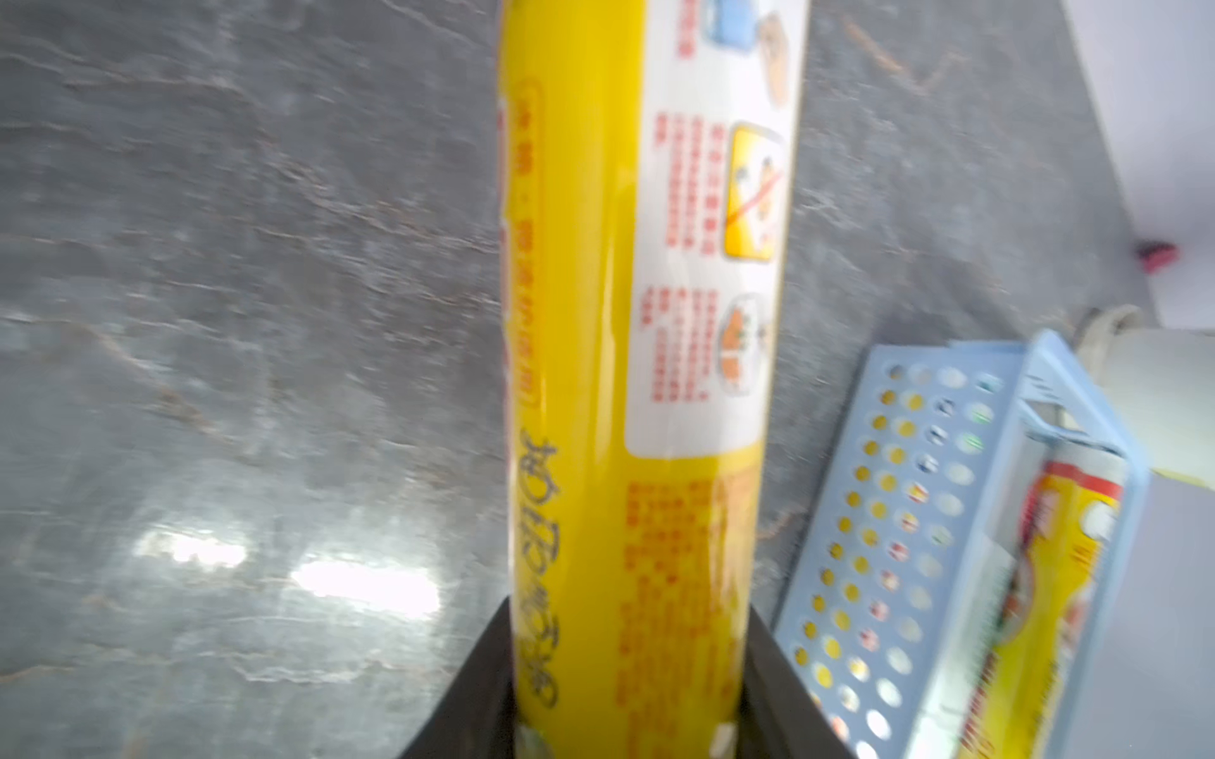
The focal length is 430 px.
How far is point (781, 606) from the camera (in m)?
0.267
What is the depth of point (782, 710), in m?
0.064
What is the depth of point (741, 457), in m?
0.059
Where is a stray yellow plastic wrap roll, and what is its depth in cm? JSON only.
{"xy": [647, 96], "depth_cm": 4.9}
